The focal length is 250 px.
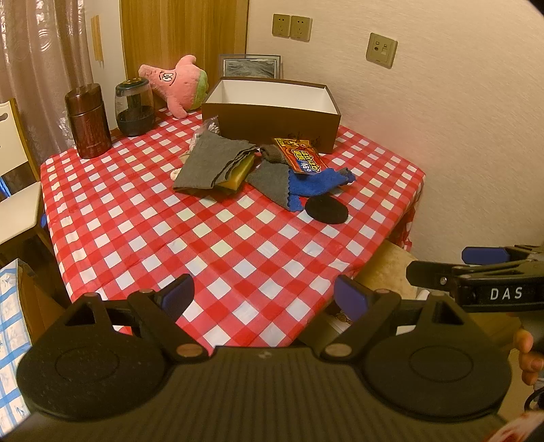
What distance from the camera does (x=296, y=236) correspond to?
0.442m

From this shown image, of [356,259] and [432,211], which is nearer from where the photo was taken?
[356,259]

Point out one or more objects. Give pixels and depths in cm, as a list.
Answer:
- sponge [236, 173]: 49.7 cm
- towel [316, 184]: 50.8 cm
- worktop [204, 245]: 41.7 cm

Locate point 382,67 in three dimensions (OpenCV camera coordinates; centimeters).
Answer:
(33.4, -42.4, 57.0)

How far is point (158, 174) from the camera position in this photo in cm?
54.2

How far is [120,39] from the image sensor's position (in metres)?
0.542

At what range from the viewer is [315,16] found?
607mm

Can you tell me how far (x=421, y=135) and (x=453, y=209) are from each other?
0.244 meters

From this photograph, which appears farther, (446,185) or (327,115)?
(446,185)

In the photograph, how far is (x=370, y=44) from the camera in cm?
55.1

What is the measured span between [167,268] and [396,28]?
2.563ft

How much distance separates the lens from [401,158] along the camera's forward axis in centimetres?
66.1

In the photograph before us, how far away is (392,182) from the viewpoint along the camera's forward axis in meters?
0.574

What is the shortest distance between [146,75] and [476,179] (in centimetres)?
100.9

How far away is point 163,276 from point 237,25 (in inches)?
36.43

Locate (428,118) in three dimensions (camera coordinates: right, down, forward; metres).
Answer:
(0.450, -0.270, 0.553)

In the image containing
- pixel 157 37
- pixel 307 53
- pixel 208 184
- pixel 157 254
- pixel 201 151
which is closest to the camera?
pixel 157 254

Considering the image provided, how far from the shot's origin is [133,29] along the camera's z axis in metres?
0.526
